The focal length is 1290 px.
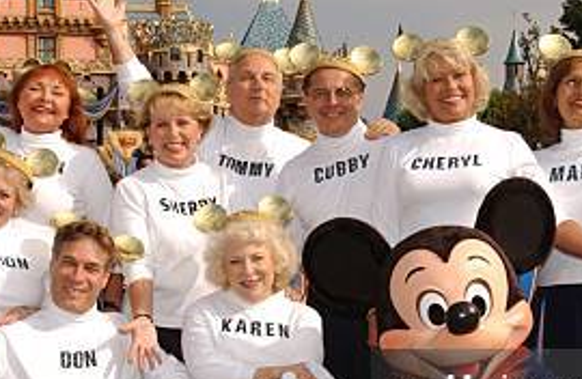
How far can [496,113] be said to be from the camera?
69945 mm

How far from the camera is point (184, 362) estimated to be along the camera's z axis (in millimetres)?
4539

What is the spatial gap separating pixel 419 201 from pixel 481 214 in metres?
0.23

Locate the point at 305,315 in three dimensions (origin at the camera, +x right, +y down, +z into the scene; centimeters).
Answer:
(5, 43, 442)

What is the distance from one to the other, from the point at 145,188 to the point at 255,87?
59 cm

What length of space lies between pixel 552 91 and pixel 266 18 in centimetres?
6196

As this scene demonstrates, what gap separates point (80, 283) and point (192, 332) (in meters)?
0.42

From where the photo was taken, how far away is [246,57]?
506 cm

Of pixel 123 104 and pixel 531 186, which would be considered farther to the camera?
pixel 123 104

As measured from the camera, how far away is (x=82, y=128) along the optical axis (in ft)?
17.0

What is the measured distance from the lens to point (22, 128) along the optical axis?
5.09m

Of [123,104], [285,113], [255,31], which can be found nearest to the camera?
[123,104]

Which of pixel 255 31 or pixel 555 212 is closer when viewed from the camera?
pixel 555 212

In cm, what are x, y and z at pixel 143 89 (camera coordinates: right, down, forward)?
(-57, -38, 497)

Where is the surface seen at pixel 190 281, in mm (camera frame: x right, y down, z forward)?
(-376, 343, 4811)

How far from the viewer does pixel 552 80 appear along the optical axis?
486cm

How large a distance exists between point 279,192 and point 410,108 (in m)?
0.63

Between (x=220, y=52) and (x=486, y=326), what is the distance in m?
2.05

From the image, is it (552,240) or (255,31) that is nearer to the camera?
(552,240)

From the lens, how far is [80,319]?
14.7 feet

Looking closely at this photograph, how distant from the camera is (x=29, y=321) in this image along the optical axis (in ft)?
14.6

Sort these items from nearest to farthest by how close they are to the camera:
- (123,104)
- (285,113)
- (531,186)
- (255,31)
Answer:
(531,186) < (123,104) < (285,113) < (255,31)

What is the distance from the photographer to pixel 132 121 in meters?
5.12
